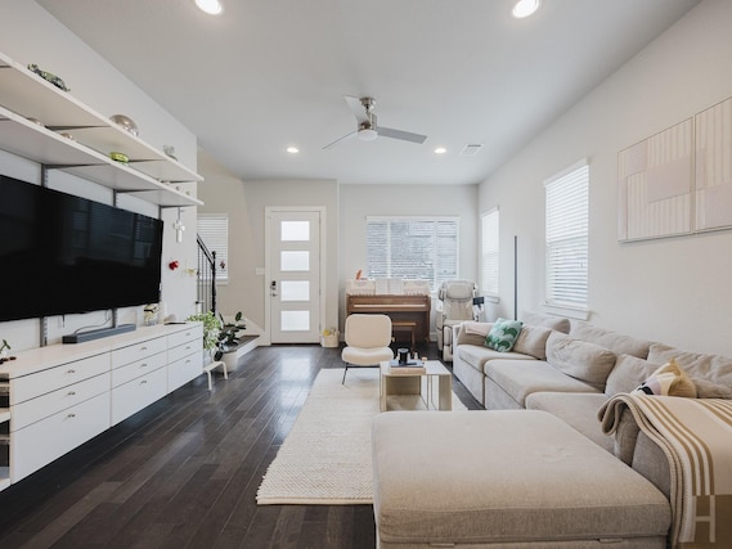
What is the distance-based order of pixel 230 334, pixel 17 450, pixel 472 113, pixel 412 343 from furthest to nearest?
pixel 412 343, pixel 230 334, pixel 472 113, pixel 17 450

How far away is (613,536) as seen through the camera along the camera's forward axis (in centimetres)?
110

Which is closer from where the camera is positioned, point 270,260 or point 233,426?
point 233,426

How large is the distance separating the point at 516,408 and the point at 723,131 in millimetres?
2061

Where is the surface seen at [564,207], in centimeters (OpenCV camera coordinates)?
(206, -70, 345)

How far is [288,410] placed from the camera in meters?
2.97

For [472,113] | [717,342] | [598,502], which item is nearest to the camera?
[598,502]

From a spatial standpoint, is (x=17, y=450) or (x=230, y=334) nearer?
(x=17, y=450)

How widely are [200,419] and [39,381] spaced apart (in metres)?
1.32

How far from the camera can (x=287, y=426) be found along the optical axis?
105 inches

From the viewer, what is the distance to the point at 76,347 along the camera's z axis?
6.96 ft

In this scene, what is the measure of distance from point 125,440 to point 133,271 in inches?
51.5

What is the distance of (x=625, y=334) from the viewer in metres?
2.60

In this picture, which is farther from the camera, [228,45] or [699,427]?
[228,45]

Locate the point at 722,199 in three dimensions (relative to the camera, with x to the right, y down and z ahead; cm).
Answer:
(200, -42, 184)

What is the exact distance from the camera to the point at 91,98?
99.2 inches

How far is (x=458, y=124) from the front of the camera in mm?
3601

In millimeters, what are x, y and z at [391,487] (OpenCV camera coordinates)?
(89, 730, 1142)

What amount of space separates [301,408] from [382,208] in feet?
13.3

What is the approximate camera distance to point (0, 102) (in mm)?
1846

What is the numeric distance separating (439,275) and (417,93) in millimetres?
3705

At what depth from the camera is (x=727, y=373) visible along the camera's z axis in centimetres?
163

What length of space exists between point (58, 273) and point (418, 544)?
258cm
